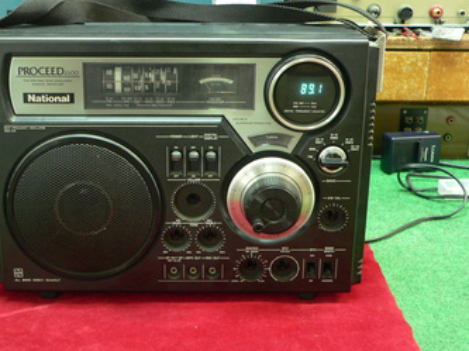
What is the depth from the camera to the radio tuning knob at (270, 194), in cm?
64.2
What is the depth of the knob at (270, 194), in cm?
64.2
